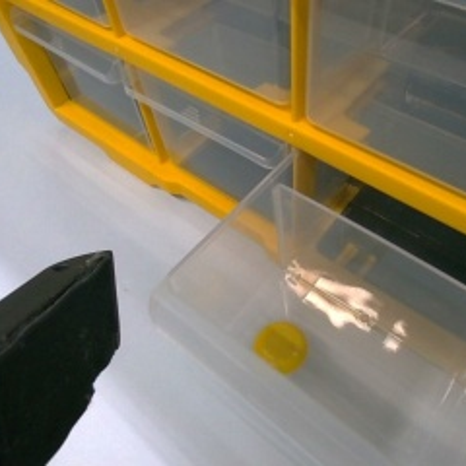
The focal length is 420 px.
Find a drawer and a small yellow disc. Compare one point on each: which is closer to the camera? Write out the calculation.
Drawer: at (226, 33), depth ≈ 17.9 cm
Small yellow disc: at (280, 344), depth ≈ 21.9 cm
Compare the depths: 17.9 < 21.9
Closer: drawer
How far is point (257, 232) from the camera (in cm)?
19.7
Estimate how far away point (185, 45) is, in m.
0.200
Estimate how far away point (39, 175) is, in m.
0.337
